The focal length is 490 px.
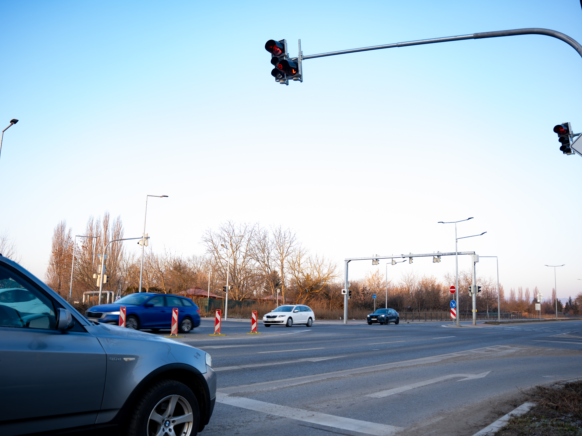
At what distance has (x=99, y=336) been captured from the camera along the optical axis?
381 centimetres

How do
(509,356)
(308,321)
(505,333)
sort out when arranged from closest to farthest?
(509,356)
(505,333)
(308,321)

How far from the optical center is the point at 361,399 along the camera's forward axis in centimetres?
741

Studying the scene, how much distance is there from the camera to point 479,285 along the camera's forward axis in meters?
59.6

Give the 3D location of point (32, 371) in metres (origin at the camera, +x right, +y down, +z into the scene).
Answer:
(-1.76, 1.04, 3.29)

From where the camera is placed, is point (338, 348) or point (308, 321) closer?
point (338, 348)

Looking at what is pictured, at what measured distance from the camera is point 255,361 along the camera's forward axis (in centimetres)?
1140

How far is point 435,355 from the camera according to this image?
14750 millimetres

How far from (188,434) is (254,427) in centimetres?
148

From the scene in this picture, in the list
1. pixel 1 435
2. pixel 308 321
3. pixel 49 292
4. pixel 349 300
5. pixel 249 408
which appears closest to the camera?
pixel 1 435

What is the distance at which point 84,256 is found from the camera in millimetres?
65847

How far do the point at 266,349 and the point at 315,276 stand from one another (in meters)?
46.5

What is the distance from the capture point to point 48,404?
3.36m

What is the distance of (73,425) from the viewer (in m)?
3.50

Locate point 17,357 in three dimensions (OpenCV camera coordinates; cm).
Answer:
(-183, 93, 323)

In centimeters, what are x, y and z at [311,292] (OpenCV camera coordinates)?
(250, 924, 6066)

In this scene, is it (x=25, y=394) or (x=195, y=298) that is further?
(x=195, y=298)

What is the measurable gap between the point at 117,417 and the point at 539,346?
63.8 ft

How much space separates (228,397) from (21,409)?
4.15 m

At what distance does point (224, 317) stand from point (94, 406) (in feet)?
154

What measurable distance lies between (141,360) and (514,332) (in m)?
31.2

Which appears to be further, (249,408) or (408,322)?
(408,322)

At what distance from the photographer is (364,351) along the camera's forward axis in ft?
50.4
